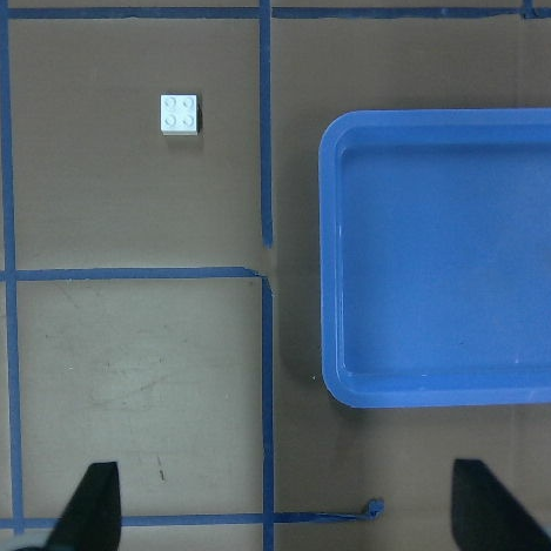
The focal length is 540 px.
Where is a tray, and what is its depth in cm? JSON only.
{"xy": [471, 221], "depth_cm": 51.9}
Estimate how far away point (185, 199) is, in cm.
51.5
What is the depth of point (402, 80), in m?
0.513
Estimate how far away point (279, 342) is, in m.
0.523
